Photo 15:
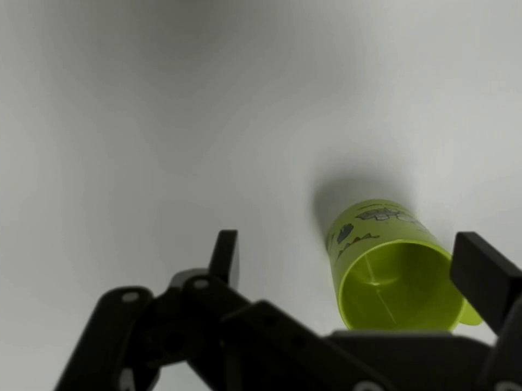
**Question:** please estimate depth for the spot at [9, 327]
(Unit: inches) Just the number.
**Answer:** 16.0

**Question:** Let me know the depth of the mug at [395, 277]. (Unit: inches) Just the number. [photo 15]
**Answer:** 13.3

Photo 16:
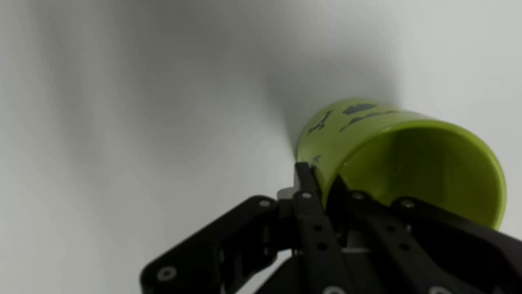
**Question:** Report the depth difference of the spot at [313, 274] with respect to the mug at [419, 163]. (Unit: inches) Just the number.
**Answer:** -4.5

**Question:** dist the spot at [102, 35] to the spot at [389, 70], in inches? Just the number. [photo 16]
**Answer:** 7.8

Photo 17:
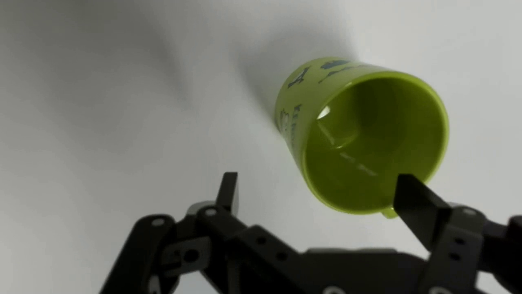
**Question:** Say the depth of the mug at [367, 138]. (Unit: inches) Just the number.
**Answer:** 9.2

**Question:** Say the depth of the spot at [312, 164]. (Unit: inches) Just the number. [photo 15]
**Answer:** 13.2

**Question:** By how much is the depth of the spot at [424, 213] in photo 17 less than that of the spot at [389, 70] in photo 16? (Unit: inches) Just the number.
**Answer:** 3.0

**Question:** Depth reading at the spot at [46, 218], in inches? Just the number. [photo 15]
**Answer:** 14.5

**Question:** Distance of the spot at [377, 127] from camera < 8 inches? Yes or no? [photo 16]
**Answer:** Yes

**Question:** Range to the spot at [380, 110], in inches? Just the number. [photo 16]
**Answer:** 6.2

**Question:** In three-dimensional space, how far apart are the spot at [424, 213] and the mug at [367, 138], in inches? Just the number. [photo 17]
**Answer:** 4.2

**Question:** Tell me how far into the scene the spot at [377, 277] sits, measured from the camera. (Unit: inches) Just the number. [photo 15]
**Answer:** 13.4

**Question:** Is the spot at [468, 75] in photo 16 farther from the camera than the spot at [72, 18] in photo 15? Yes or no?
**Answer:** No

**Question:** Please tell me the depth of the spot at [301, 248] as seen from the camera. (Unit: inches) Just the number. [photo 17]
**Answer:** 12.1

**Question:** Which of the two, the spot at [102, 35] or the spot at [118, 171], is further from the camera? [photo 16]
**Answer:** spot at [118, 171]

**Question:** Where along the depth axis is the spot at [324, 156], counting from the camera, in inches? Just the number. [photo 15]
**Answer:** 13.1

